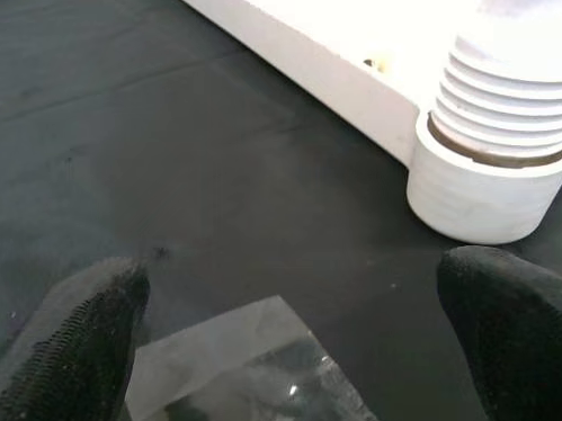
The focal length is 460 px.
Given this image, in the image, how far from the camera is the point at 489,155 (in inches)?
7.01

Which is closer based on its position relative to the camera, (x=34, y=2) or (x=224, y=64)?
(x=224, y=64)

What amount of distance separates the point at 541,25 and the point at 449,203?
0.248ft

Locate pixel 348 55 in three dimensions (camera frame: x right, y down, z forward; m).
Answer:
(0.036, -0.082, 0.247)

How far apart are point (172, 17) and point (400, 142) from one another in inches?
12.14

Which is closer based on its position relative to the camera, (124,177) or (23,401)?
(23,401)

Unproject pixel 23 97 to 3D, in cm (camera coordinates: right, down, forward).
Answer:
(-19.2, -8.4, 33.4)

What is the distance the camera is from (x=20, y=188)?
0.256 meters

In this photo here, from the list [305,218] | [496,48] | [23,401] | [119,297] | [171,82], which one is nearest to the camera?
[23,401]

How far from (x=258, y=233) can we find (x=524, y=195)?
117mm

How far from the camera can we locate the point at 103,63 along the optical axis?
370 mm

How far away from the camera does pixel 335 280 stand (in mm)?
201

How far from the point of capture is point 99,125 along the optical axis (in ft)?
0.994

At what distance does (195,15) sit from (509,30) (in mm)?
357

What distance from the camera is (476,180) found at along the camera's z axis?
184 millimetres

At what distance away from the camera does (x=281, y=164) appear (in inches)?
10.43

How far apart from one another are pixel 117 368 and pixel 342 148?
216 millimetres

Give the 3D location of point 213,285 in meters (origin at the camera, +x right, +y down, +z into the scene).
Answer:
(-0.030, 0.033, 0.202)

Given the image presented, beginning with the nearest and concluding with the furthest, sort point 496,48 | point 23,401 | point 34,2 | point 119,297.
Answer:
point 23,401
point 119,297
point 496,48
point 34,2

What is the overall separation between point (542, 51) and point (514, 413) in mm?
120

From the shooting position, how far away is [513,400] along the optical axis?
78mm

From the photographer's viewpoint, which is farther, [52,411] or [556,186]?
[556,186]

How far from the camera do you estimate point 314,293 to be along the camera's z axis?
7.71 inches
